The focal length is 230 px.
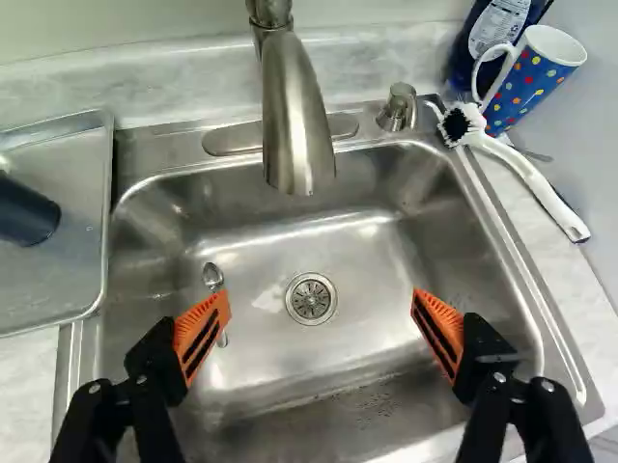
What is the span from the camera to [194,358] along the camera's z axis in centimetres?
13.4

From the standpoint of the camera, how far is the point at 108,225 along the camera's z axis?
29.8 cm

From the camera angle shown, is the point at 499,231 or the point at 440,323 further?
the point at 499,231

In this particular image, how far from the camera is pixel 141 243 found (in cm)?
36.4

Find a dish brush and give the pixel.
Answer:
(525, 175)

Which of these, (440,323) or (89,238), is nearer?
(440,323)

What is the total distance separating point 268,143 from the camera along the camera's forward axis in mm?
154

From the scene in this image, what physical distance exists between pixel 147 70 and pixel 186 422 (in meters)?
0.553

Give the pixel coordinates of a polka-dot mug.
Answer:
[531,81]

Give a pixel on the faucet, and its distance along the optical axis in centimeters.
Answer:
(294, 126), 14.6 centimeters

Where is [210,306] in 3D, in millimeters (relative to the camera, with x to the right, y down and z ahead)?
(-72, 43, 154)

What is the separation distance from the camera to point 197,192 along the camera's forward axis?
15.76 inches

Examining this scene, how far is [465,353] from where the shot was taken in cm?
11.4

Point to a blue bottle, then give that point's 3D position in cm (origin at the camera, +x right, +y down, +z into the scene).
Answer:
(497, 29), at (26.6, -31.6, 33.0)

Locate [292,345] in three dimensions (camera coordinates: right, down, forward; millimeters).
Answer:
(-55, 220, 487)

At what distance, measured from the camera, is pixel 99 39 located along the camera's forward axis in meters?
0.299

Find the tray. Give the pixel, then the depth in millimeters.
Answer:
(57, 280), 285 millimeters

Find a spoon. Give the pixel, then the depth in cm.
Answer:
[213, 278], 49.7 cm

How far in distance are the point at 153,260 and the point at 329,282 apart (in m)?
0.346

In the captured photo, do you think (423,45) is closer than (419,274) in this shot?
Yes

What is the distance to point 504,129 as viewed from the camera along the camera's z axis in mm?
401

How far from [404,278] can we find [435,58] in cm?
43.7

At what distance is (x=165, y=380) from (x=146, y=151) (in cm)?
38.9
